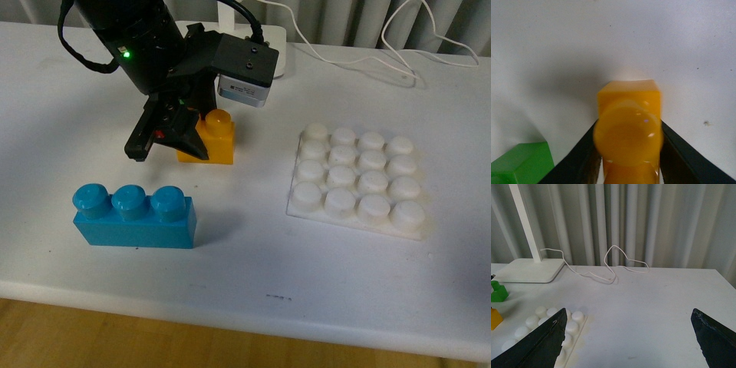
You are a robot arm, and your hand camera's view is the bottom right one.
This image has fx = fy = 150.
> Which way should you move, and how far in each direction, so you point directly at the yellow block at x=495, y=318 (centimeters)?
left 28.0 / down 18.5
> How much does the wrist need to advance for the fingertips to be even with the yellow block at x=495, y=318 (centimeters)?
17.8
